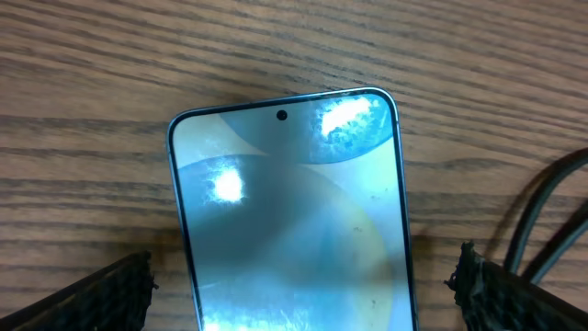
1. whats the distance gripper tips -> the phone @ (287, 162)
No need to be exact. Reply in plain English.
It measures 0.04 meters.
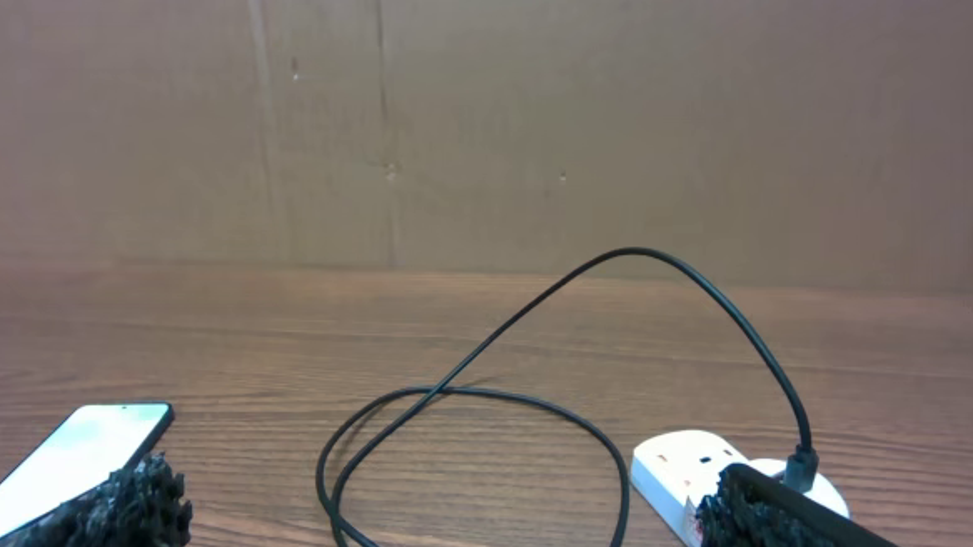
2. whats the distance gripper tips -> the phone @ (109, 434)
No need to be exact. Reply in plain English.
It measures 0.38 meters.
